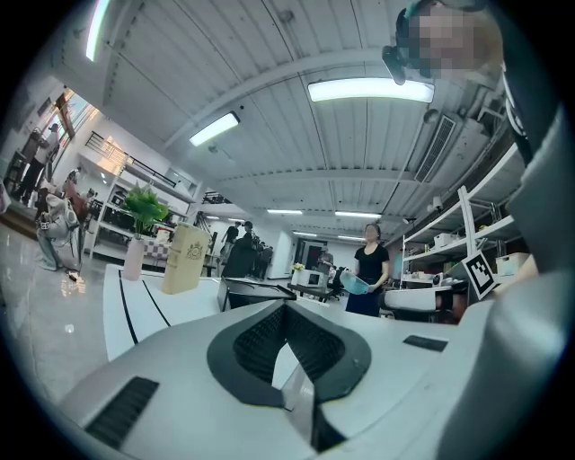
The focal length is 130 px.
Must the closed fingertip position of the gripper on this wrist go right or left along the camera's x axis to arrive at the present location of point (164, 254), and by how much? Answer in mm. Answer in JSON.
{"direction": "left", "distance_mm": 1692}

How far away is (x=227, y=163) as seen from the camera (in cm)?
307.3

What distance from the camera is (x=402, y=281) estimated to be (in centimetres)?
255.1

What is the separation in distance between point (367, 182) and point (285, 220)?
3211 millimetres

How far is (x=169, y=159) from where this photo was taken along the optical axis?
2.584m

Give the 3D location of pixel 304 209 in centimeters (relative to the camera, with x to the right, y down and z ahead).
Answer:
(57.6, -69.1, 485.4)

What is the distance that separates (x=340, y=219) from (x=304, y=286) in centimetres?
331.5

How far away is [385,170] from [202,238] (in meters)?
2.989

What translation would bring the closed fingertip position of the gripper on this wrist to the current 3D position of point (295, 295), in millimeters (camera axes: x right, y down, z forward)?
(17, 189, 355)

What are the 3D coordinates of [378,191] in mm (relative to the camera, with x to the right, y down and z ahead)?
(2154, -883, 2829)

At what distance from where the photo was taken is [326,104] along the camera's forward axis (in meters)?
1.368

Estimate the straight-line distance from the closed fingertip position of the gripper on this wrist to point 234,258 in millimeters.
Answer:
1989

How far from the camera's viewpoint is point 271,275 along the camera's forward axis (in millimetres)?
4758

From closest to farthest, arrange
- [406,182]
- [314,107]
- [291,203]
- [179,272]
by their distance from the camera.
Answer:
[179,272] → [314,107] → [406,182] → [291,203]

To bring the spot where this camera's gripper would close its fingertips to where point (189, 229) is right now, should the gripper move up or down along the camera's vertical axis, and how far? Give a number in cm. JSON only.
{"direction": "up", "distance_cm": 5.1}

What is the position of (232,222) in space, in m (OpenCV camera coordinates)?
(-2.324, -0.269, 5.400)

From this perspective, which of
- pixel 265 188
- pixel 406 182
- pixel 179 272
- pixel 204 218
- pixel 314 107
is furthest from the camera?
pixel 204 218

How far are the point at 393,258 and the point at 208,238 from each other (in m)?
5.862

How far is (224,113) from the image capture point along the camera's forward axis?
1687mm

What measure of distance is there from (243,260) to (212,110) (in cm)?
226.6

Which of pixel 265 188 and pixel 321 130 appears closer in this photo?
pixel 321 130

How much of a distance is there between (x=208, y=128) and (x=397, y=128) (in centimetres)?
272.9

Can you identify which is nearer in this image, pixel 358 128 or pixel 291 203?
pixel 358 128

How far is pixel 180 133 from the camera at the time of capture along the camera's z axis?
188.4 centimetres

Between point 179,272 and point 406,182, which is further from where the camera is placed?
point 406,182

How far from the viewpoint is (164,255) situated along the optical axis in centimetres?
146.7

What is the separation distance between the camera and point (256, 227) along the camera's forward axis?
17.344 ft
